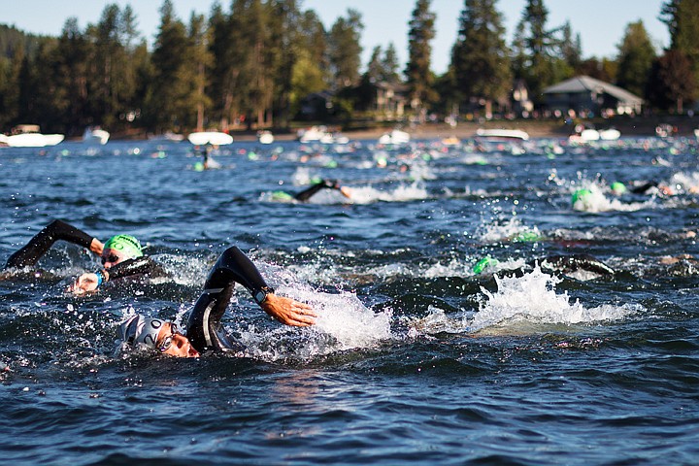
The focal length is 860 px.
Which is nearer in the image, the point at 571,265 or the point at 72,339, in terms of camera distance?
the point at 72,339

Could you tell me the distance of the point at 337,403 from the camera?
19.2ft

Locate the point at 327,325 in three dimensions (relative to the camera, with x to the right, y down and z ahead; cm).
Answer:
(-19, 82, 760)

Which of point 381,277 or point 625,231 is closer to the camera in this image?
point 381,277

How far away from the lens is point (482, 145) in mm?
62656

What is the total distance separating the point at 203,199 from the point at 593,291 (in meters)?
14.1

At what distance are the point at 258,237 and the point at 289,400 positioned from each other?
8.96 m

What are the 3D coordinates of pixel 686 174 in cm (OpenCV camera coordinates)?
(1195, -208, 3033)

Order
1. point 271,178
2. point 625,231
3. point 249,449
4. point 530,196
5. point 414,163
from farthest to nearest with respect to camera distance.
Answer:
point 414,163
point 271,178
point 530,196
point 625,231
point 249,449

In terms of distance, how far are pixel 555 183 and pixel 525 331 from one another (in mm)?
20669

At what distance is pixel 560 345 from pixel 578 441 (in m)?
2.31

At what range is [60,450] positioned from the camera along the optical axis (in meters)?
5.13

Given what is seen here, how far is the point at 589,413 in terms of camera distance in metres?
5.71

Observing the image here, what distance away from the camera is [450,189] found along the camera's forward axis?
2488 centimetres

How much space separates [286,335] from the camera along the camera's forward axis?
7.90 m

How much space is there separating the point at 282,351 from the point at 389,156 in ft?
142

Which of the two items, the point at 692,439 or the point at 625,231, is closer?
the point at 692,439

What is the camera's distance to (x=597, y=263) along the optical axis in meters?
10.8

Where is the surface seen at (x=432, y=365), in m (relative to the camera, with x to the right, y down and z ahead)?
(0.67, 1.06, 6.86)

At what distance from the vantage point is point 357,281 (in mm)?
10875

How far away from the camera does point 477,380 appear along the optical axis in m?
6.47

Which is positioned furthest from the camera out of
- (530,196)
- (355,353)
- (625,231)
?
(530,196)

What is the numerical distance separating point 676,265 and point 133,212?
474 inches
